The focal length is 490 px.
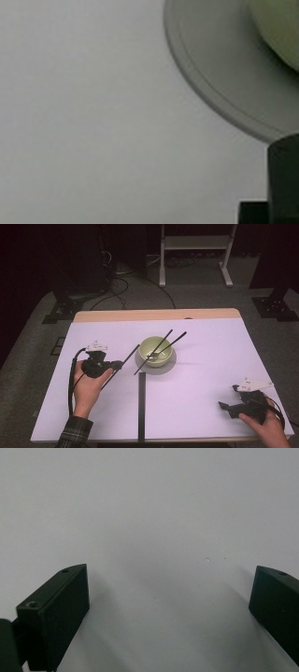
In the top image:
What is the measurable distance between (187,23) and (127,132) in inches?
2.58

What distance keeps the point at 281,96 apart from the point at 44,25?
116 millimetres

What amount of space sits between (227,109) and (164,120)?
28 mm

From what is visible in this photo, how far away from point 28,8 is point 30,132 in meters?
0.070

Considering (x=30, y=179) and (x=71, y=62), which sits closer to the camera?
(x=30, y=179)

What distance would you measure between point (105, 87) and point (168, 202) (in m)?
0.062

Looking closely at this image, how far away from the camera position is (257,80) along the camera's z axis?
0.747 feet

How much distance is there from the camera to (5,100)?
227 millimetres

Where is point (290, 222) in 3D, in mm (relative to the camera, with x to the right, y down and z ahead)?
(22, 18, 75)

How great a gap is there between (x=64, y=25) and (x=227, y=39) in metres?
0.077

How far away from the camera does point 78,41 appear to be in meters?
0.246

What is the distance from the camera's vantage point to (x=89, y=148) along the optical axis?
21.4 cm

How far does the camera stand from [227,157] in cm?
21.0

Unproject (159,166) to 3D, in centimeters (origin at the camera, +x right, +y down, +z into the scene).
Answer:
(0.5, 2.3, 20.9)

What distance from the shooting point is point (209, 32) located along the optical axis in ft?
0.801

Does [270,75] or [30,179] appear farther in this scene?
[270,75]

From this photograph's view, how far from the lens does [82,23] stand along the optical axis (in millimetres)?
252

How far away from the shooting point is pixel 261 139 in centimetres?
21.4

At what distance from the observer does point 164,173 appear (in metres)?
0.207

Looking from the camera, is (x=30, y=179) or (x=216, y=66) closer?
(x=30, y=179)

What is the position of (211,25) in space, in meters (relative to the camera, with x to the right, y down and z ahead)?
(0.031, -0.043, 0.246)
